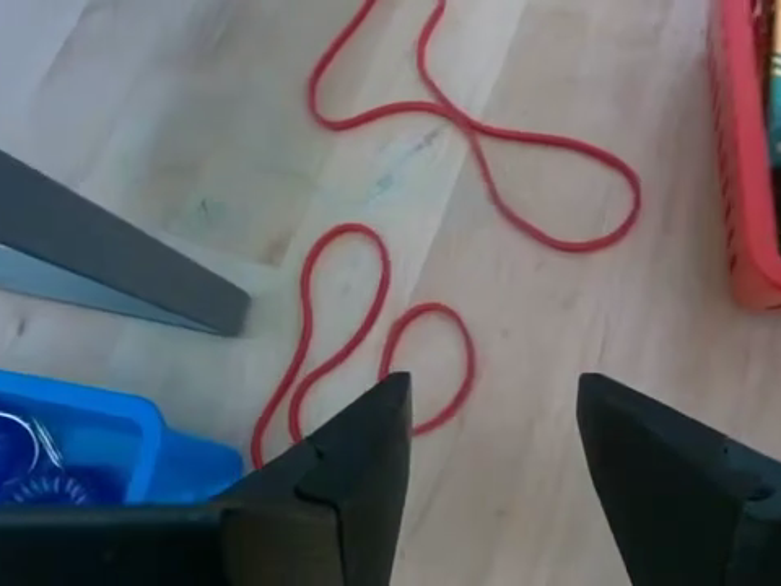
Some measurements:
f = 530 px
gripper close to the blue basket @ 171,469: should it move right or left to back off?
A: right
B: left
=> A
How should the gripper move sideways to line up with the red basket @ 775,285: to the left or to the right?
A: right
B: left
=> A
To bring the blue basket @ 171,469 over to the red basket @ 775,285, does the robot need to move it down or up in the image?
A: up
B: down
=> A
